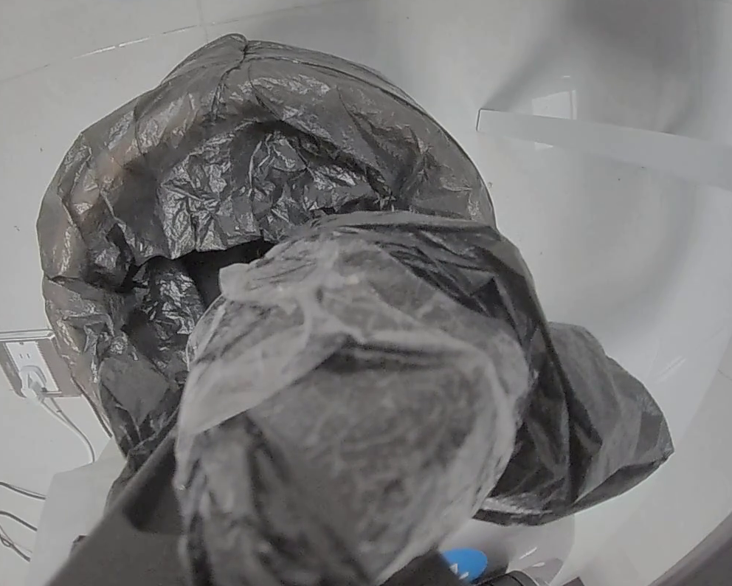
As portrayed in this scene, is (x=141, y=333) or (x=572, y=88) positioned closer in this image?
(x=141, y=333)

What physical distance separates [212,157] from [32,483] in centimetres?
78.3

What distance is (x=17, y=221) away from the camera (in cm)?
31.2

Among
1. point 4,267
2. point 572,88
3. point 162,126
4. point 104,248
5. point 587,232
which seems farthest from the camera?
point 587,232

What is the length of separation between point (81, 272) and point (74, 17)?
0.313m

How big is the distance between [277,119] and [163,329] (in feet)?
0.449

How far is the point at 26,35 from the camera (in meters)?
0.221

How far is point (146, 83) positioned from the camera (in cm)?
29.4

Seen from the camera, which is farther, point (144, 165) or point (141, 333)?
point (141, 333)

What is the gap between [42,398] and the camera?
437mm

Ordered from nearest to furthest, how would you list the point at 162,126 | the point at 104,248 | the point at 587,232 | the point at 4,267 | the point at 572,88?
the point at 162,126
the point at 104,248
the point at 4,267
the point at 572,88
the point at 587,232

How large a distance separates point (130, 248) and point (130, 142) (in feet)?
0.197

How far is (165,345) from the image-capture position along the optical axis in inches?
7.89

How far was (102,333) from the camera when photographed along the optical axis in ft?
0.533

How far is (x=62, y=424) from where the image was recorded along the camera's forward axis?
47.1 centimetres

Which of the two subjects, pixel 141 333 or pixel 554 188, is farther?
pixel 554 188

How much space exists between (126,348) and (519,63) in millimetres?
495

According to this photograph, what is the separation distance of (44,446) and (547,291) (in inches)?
32.96

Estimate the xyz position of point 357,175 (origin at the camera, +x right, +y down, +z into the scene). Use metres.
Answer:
(-0.003, -0.054, 0.175)

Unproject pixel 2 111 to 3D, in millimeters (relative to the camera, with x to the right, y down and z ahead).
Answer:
(-380, -175, 249)

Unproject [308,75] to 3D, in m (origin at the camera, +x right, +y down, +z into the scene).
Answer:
(-0.019, -0.086, 0.135)

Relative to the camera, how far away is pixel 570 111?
464mm

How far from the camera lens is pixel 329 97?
0.139 meters
